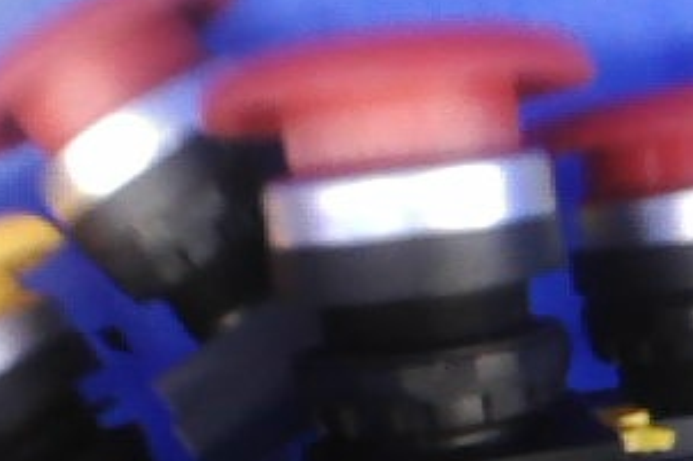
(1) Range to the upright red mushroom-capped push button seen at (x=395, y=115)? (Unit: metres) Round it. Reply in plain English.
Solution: The upright red mushroom-capped push button seen at (x=395, y=115) sits 0.10 m from the camera.
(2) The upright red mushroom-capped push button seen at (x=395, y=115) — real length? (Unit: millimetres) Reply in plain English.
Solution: Physically, the upright red mushroom-capped push button seen at (x=395, y=115) is about 35 mm in length.
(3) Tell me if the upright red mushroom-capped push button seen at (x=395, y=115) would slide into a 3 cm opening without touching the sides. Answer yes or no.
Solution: Yes.
